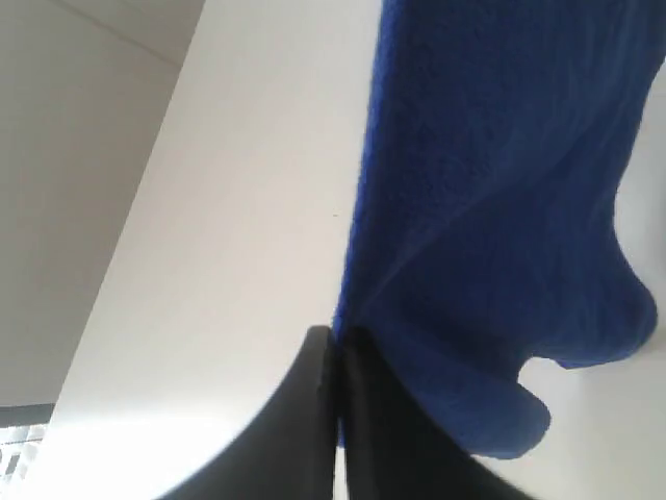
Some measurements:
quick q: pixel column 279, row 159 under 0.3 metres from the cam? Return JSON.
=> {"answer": false}
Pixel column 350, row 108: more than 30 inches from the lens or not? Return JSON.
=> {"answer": false}
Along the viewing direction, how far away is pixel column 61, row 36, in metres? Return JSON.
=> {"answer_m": 0.783}
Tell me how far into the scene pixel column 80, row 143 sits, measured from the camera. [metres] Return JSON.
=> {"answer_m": 0.843}
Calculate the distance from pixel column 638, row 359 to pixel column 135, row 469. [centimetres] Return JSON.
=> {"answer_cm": 51.0}
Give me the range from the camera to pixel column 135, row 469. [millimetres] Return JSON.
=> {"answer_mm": 568}
